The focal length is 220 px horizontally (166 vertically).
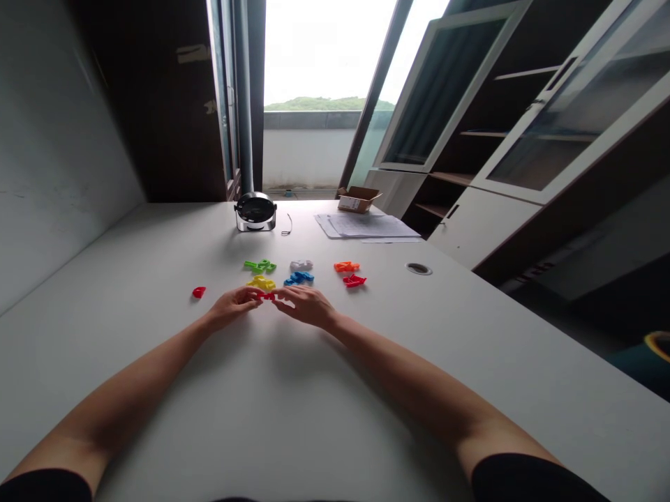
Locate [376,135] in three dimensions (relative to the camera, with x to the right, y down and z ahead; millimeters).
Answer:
(331, -1337, 2141)

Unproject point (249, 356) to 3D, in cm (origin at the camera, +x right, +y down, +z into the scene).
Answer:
(-15.5, 26.7, 38.7)

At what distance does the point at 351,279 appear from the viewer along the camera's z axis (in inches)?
24.77

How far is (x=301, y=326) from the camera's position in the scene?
1.518ft

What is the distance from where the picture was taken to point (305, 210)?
105.4cm

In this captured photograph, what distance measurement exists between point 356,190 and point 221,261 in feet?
2.534

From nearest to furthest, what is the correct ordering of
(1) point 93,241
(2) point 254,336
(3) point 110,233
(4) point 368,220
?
(2) point 254,336 < (1) point 93,241 < (3) point 110,233 < (4) point 368,220

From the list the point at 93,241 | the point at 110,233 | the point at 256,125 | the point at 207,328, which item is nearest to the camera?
the point at 207,328

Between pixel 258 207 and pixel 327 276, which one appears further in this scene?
pixel 258 207

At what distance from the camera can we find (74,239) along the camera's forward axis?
1.496ft

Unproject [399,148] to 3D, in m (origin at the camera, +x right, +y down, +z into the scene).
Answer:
(0.480, -1.109, 2.060)

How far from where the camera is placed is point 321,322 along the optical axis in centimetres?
43.6

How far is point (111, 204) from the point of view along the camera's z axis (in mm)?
636

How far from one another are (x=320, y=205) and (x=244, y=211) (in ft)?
1.716

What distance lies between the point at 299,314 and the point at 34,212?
761mm

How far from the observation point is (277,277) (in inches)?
23.15

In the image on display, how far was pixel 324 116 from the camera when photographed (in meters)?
2.595

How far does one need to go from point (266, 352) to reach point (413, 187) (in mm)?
2140

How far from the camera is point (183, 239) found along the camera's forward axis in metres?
0.673

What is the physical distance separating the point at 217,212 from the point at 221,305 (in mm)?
717

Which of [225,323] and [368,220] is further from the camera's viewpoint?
[368,220]

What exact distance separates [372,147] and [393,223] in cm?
150.0

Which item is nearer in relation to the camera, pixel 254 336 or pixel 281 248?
pixel 254 336
